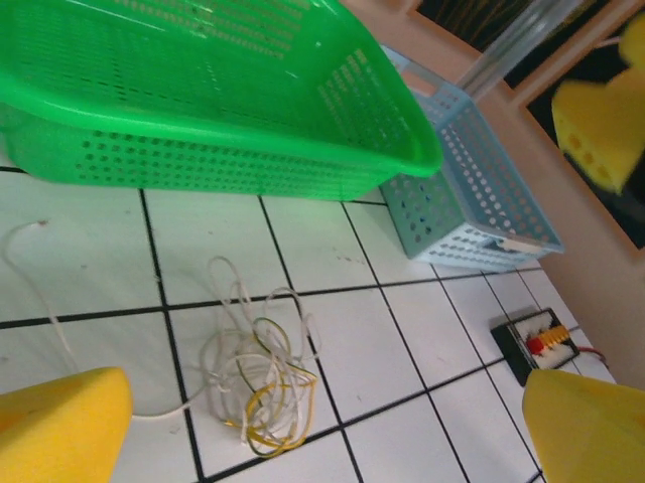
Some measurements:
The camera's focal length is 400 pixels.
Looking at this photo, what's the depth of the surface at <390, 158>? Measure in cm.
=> about 30.8 cm
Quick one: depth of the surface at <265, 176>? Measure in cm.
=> about 30.0 cm
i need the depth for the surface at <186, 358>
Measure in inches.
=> about 9.3 in
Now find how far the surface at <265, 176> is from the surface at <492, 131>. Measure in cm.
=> about 42.3 cm
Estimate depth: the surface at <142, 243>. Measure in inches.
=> about 10.3 in
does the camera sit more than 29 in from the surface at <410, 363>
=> nope
